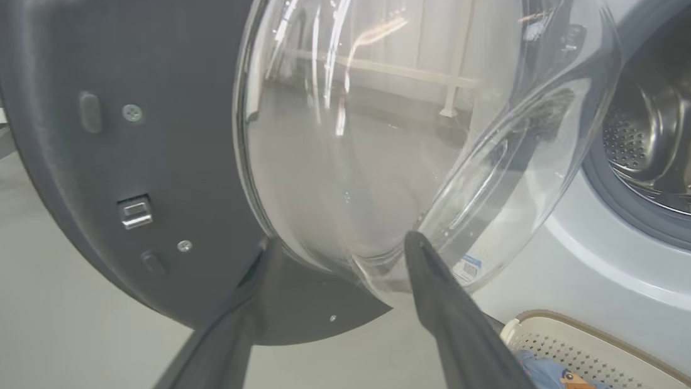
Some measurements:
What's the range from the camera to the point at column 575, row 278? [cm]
45.5 centimetres, roughly.

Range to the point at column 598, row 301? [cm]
Roughly 44.7 centimetres.

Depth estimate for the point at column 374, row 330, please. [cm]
56.5 centimetres, roughly.

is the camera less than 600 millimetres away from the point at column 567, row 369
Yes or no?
yes

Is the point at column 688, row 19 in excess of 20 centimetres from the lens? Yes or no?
yes

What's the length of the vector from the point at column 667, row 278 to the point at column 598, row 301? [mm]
Somewhere around 93 millimetres.

